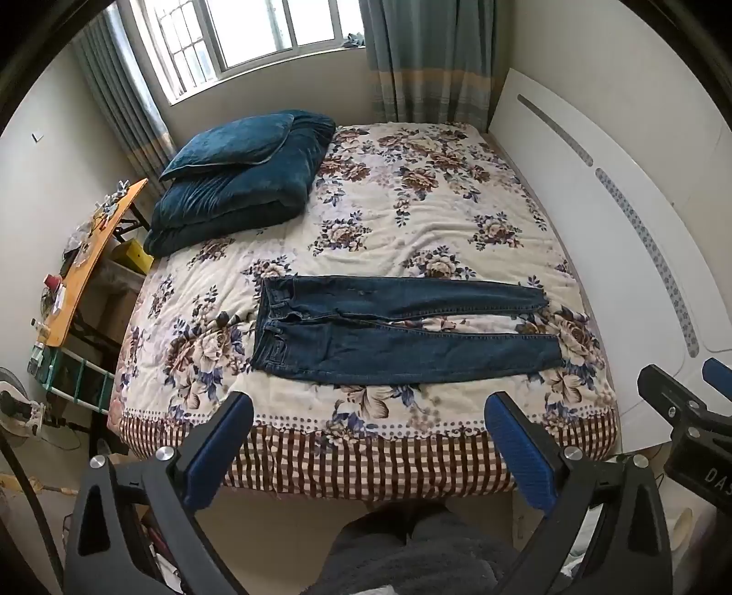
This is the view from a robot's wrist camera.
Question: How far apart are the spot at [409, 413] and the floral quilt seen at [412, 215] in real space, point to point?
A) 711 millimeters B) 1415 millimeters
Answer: A

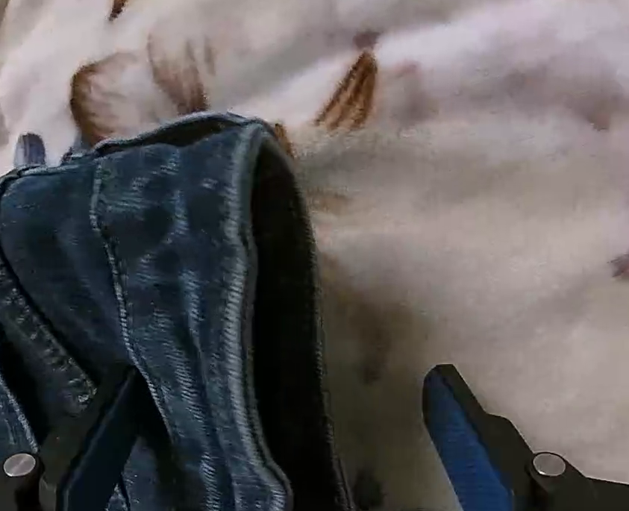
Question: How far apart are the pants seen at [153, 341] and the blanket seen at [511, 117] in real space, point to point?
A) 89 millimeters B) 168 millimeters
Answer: A

